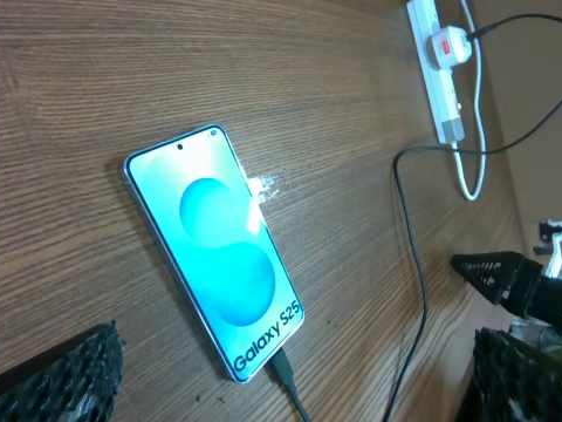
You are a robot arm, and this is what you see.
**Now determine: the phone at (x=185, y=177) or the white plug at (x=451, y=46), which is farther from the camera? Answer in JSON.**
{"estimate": "white plug"}

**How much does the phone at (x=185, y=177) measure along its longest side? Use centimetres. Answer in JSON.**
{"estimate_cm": 14.3}

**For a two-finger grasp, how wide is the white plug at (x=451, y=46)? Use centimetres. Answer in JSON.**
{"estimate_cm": 4.6}

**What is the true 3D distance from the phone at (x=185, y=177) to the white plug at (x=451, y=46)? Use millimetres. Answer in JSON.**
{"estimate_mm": 426}

